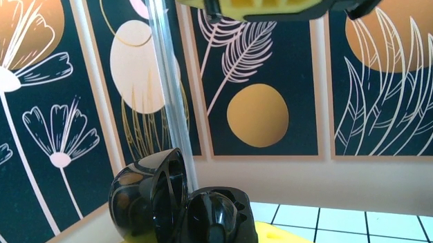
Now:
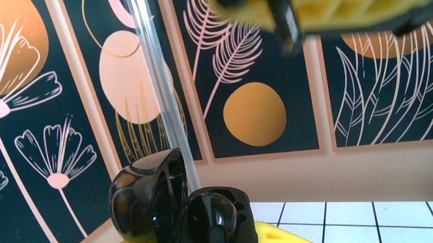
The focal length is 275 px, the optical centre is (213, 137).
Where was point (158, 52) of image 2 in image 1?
[169, 45]
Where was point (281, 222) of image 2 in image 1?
[274, 223]
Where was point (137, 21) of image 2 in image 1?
[151, 12]
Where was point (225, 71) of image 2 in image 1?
[233, 70]
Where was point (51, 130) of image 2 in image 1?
[58, 109]
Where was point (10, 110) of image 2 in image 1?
[21, 85]
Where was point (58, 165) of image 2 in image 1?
[61, 144]
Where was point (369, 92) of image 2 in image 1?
[371, 104]
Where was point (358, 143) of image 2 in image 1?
[356, 153]
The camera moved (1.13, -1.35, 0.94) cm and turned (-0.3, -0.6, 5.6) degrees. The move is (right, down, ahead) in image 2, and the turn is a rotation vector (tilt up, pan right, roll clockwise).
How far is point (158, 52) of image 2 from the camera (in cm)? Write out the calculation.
Same point in image 1: (169, 45)
Lens distortion: small
Corrected for the turn = (169, 45) rotated by (0.3, 0.6, -5.6) degrees = (163, 48)
Disparity in x = 163 − 158 = 5 px, too small to triangulate
Depth ≈ 79.2 cm
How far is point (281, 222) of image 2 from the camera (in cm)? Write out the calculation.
Same point in image 1: (274, 223)
Lens distortion: small
Corrected for the turn = (274, 223) rotated by (0.3, 0.6, -5.6) degrees = (285, 215)
Disparity in y = 215 − 222 = -7 px, too small to triangulate
Depth ≈ 63.3 cm
